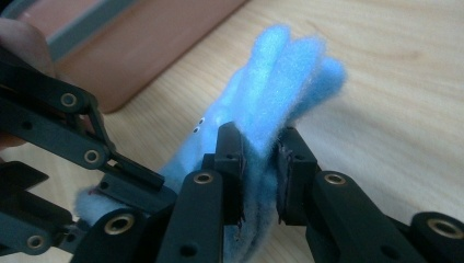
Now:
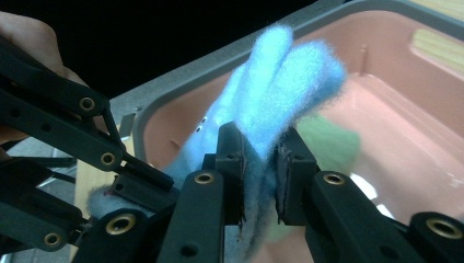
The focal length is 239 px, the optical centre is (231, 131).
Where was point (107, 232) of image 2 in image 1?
on the gripper
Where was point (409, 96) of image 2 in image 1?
out of view
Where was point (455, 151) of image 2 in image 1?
out of view
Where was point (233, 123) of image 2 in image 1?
moved
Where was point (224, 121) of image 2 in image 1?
moved
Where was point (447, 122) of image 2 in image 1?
out of view
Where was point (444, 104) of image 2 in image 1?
out of view
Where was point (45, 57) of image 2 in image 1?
moved
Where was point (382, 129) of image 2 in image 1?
out of view
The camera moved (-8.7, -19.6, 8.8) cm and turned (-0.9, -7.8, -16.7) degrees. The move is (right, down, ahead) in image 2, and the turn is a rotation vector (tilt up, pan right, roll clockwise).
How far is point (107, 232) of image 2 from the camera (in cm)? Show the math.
Match in image 1: it moves with the camera, so can't triangulate
Estimated depth ~ 5.4 cm
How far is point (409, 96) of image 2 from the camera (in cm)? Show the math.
Match in image 1: out of view, so can't triangulate
Estimated depth ~ 24.1 cm
